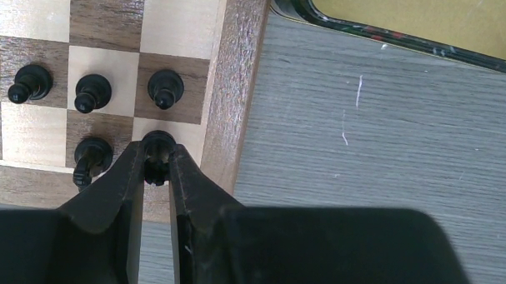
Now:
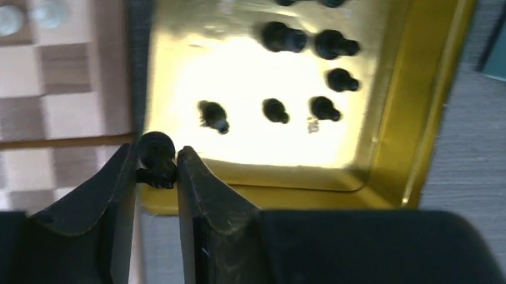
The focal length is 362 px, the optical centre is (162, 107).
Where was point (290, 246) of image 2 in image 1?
on the gripper
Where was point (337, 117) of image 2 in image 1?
out of view
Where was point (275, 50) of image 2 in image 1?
out of view
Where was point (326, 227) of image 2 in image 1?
on the gripper
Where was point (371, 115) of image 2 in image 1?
out of view
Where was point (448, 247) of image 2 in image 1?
on the gripper
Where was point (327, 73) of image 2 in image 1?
out of view
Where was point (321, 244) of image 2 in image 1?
on the gripper
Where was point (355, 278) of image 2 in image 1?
on the gripper
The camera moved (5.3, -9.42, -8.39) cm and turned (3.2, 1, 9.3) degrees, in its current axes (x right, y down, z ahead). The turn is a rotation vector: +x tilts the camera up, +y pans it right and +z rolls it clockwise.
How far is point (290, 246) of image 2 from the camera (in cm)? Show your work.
Same point in image 1: it moves with the camera, so can't triangulate
Estimated depth ≈ 3.2 cm
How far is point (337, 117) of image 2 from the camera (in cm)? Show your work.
Same point in image 1: out of view, so can't triangulate
Estimated depth ≈ 22.7 cm
